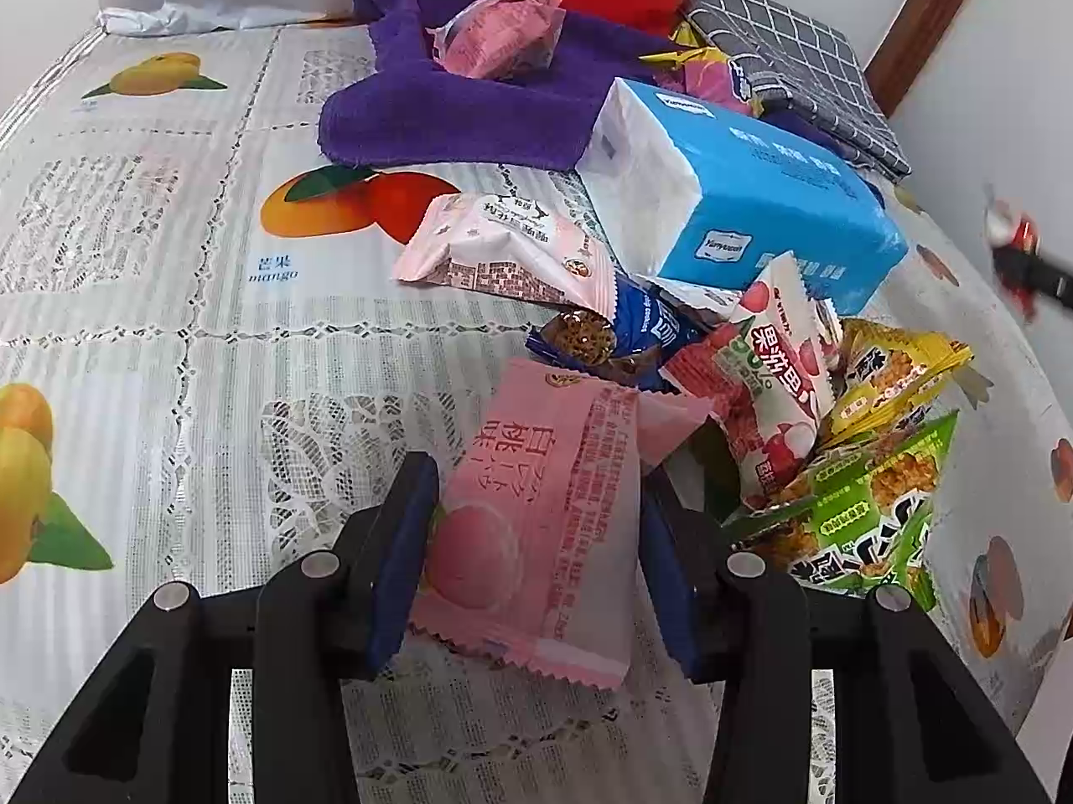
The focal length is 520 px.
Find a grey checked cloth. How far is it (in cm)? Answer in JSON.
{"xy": [784, 43], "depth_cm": 48.2}
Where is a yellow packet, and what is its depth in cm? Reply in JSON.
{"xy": [896, 368], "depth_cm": 12.6}
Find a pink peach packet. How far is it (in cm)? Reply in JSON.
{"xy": [528, 580], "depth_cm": 9.5}
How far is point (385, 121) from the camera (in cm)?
19.3
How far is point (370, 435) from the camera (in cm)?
12.7
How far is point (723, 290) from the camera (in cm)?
18.9
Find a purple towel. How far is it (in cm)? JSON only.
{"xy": [412, 111], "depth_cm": 19.5}
